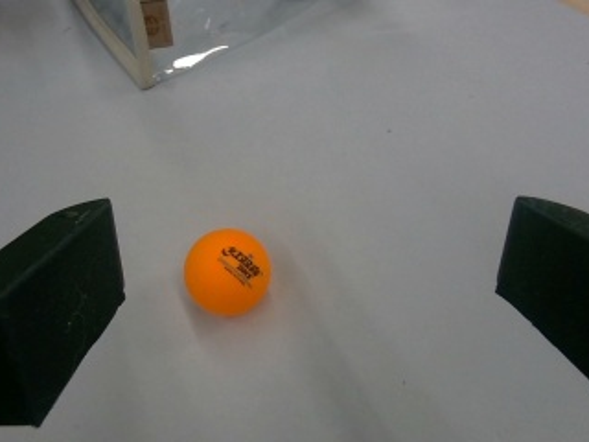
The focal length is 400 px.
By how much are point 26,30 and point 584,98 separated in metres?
0.448

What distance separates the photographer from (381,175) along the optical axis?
0.796 feet

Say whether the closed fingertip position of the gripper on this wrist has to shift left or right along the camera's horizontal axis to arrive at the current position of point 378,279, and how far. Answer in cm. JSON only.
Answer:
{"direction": "right", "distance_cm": 3.8}

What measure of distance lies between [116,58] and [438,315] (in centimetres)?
29.8

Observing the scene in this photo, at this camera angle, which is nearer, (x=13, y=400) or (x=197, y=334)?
(x=13, y=400)

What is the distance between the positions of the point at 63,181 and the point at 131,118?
0.210 feet

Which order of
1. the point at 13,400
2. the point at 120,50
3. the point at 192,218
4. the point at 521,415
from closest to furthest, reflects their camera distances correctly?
the point at 13,400 < the point at 521,415 < the point at 192,218 < the point at 120,50

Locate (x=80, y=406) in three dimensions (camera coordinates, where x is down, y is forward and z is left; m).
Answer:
(0.083, 0.174, 0.096)

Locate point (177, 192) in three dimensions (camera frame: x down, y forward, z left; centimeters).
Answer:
(-1.7, 24.0, 7.1)

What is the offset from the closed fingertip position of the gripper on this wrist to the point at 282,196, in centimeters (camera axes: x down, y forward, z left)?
(-2.1, 12.4, 1.2)

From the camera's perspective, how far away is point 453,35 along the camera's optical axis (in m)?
0.320

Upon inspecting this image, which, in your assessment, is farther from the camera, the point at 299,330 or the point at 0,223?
the point at 0,223

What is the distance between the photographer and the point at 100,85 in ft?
0.979

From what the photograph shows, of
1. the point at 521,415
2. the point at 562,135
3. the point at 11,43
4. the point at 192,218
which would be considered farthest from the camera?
the point at 11,43

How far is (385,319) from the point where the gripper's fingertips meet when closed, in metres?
0.099

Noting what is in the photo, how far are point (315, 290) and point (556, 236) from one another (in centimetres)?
13.5

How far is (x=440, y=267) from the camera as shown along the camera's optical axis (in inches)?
8.20

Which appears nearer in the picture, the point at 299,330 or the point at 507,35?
the point at 299,330

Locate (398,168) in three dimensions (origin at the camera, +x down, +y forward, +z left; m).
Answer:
(-0.032, 0.246, -0.063)

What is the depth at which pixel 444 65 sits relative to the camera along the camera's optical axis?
0.300 meters

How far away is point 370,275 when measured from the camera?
20.7cm

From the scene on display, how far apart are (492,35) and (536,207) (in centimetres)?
29.4

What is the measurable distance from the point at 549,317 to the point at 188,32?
1.120 ft

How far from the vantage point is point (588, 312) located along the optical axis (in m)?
0.074

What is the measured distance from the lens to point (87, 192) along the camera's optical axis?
9.53 inches

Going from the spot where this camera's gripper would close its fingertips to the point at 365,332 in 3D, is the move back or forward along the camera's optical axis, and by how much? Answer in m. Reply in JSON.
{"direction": "forward", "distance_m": 0.078}

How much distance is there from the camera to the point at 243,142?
261 millimetres
